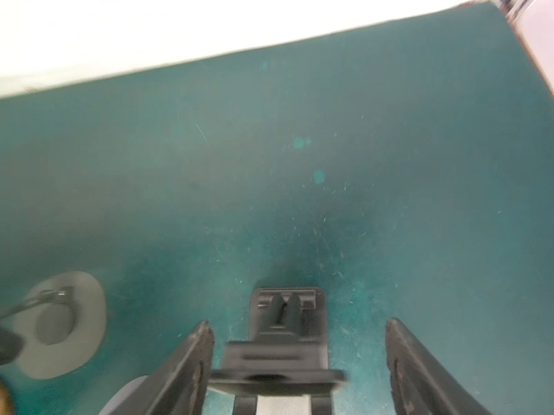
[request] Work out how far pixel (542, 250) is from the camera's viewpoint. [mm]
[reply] Pixel (542, 250) sits about 211 millimetres away.
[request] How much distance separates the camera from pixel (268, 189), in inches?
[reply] It's roughly 9.9 inches from the lens.
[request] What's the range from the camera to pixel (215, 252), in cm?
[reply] Roughly 24.2 centimetres from the viewpoint.
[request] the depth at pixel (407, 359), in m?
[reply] It's roughly 0.073 metres from the lens.
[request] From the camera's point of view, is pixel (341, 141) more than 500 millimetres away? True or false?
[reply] false
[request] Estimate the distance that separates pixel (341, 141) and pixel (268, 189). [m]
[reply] Close to 0.097 metres.
